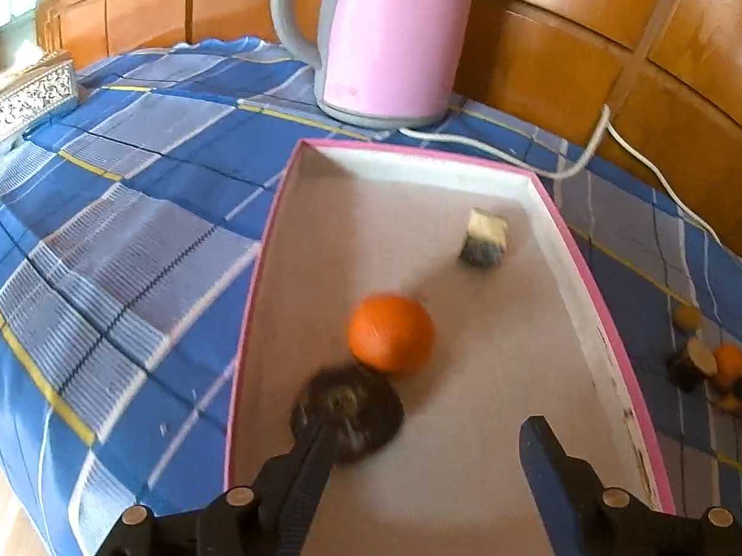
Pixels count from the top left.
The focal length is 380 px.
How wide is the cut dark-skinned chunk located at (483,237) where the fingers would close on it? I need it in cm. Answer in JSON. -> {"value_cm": 2.5}
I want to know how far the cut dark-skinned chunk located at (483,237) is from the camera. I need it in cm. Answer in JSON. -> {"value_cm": 21.6}
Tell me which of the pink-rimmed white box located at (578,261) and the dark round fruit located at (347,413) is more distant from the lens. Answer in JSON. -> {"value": "pink-rimmed white box"}
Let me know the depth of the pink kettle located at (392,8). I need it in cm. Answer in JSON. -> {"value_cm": 23.8}
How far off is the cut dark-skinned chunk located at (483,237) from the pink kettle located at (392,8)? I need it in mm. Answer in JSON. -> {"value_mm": 224}
